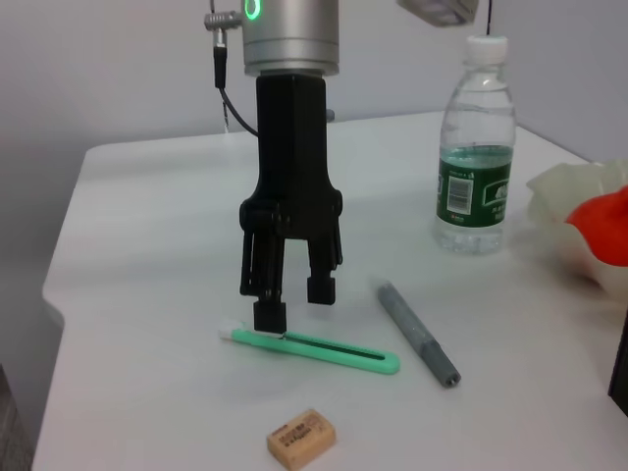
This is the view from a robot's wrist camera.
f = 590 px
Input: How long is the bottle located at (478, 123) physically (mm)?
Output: 179 mm
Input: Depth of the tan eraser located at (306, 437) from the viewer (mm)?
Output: 326 mm
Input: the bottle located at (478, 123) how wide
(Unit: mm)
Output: 57 mm
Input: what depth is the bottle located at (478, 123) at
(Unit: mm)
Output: 481 mm
